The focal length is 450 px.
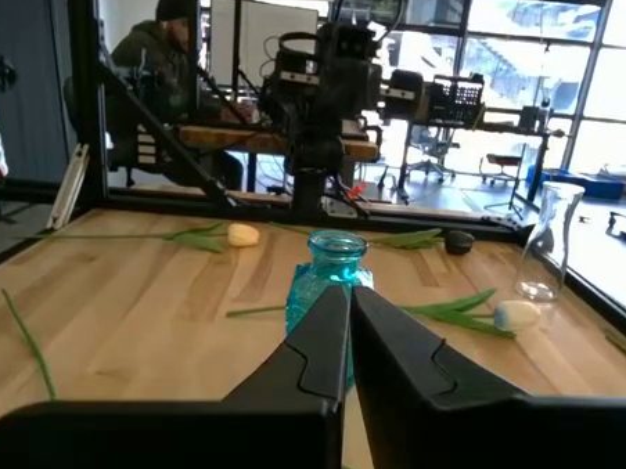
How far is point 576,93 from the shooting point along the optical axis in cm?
433.4

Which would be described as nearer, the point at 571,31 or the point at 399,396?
the point at 399,396

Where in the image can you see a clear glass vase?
[543, 253]

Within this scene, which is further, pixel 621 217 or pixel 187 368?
pixel 621 217

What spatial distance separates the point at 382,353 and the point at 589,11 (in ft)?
17.301

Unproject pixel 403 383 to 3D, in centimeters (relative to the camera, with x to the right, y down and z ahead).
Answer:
(1.4, 2.2, 6.7)

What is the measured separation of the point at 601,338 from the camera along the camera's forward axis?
48.2cm

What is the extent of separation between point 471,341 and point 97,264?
0.448 metres

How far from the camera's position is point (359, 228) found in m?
0.762

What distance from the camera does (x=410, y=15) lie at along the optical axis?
4.374 metres

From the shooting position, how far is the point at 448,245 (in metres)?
0.711

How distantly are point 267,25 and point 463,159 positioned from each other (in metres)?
2.324

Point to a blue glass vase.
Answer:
(338,258)

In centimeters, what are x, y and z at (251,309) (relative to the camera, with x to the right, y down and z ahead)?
(-6.6, 8.0, 48.5)

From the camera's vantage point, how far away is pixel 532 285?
597 millimetres

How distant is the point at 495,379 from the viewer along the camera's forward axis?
6.4 centimetres

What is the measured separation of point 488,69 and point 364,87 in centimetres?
447.4

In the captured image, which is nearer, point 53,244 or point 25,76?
point 53,244

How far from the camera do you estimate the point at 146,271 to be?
0.548m
